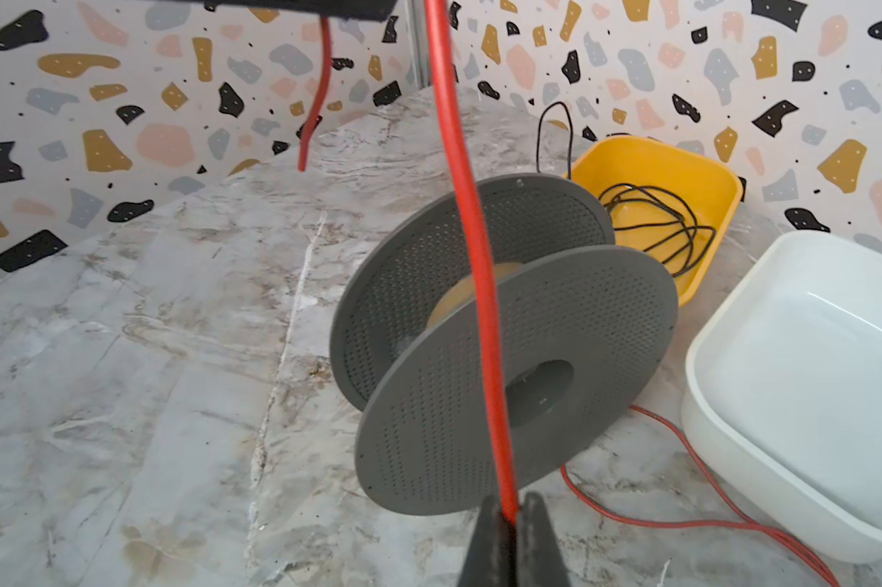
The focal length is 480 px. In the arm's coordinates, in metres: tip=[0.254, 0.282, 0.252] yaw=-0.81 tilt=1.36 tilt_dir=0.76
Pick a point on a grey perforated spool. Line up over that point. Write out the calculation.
Grey perforated spool: at (591, 303)
Spot straight below the gripper: (506, 519)
Gap right in the picture ≈ 0.042 m
Gap up in the picture ≈ 0.127 m
Picture right, in the arm's axes = (cos(yaw), sin(yaw)) = (cos(-0.81), sin(-0.81)) = (0.689, -0.724)
Picture up, in the arm's axes = (-sin(yaw), cos(yaw)) = (0.724, 0.689)
Move = gap right · picture right + gap up · picture up = 0.042 · (0.689, -0.724) + 0.127 · (0.724, 0.689) = (0.121, 0.057) m
Goal = tip + move = (0.254, 0.282) + (0.121, 0.057) = (0.375, 0.339) m
Distance to move = √(0.121² + 0.057²) = 0.134 m
Lined up before the move (within 0.02 m)? 0.134 ≥ 0.02, so no
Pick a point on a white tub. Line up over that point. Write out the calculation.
White tub: at (842, 365)
Spot straight below the gripper: (506, 519)
Gap right in the picture ≈ 0.284 m
Gap up in the picture ≈ 0.213 m
Picture right, in the arm's axes = (cos(yaw), sin(yaw)) = (cos(-0.81), sin(-0.81)) = (0.689, -0.724)
Picture up, in the arm's axes = (-sin(yaw), cos(yaw)) = (0.724, 0.689)
Move = gap right · picture right + gap up · picture up = 0.284 · (0.689, -0.724) + 0.213 · (0.724, 0.689) = (0.350, -0.059) m
Goal = tip + move = (0.254, 0.282) + (0.350, -0.059) = (0.604, 0.223) m
Distance to move = √(0.350² + (-0.059)²) = 0.355 m
Lined up before the move (within 0.02 m)? 0.355 ≥ 0.02, so no
